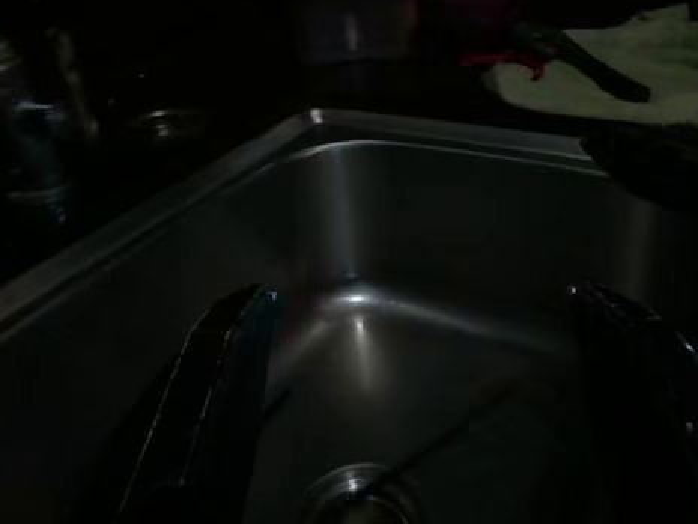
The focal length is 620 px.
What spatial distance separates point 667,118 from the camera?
17.92 inches

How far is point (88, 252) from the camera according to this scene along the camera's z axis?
1.378 ft

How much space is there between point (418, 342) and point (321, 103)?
25.1cm

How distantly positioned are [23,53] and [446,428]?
1.386 ft

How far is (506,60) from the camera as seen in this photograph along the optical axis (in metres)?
0.585

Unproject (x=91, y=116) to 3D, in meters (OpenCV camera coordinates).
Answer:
(-0.167, -0.095, 0.400)

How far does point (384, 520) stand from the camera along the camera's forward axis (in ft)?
1.525

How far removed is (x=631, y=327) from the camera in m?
0.087

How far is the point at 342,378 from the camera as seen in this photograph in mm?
576

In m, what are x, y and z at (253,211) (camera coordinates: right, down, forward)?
(-0.080, -0.043, 0.517)

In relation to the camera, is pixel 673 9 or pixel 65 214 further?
pixel 673 9

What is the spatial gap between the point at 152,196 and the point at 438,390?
0.969ft

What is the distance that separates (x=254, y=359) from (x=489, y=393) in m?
0.479

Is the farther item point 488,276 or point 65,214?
point 488,276

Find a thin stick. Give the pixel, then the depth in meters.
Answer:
(447,438), 0.516 meters

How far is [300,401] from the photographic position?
556mm

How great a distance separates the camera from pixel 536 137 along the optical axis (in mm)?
497
